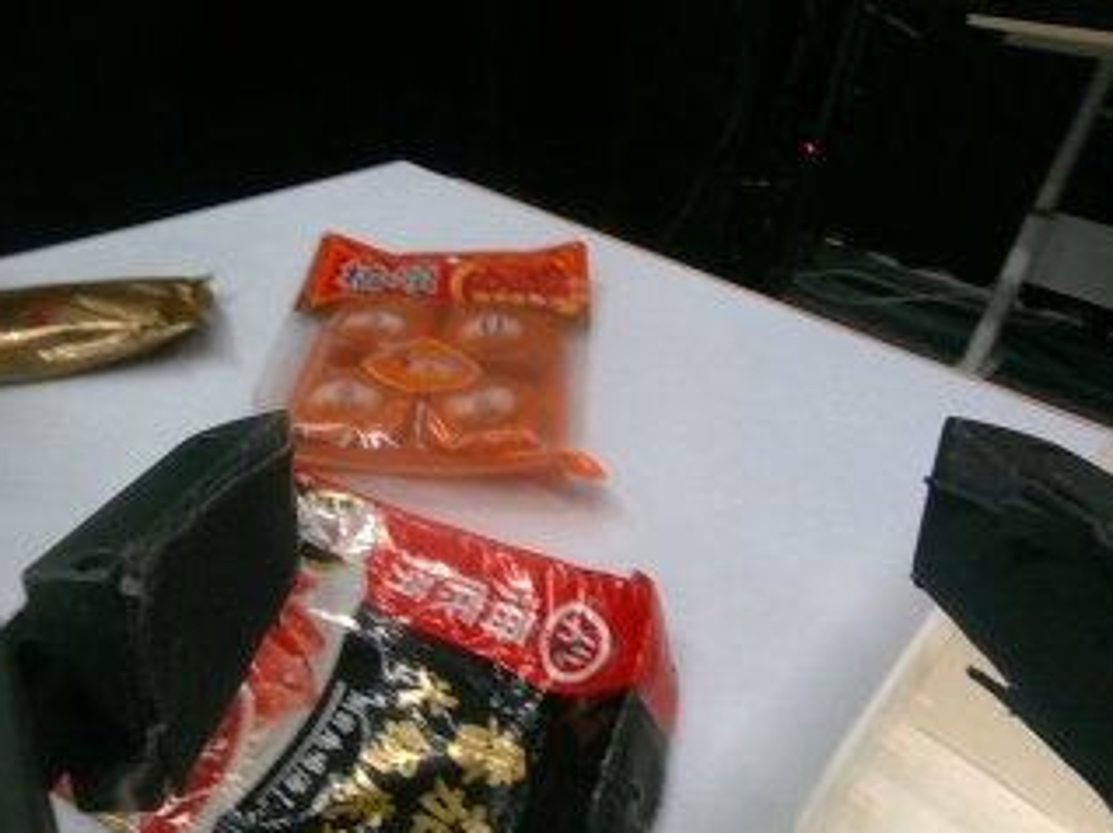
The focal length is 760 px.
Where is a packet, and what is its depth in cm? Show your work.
Pixel: (432, 379)
Opposite edges: (310, 353), (566, 360)
Size in the image = √((566 − 310)² + (360 − 353)²) = 256 px
True size ≈ 14.3 cm
Depth = focal length × true size / size in the image = 760 × 14.3 / 256 = 42.5 cm
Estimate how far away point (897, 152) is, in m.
2.02
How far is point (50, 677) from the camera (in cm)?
6.2
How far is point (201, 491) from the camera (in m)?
0.07
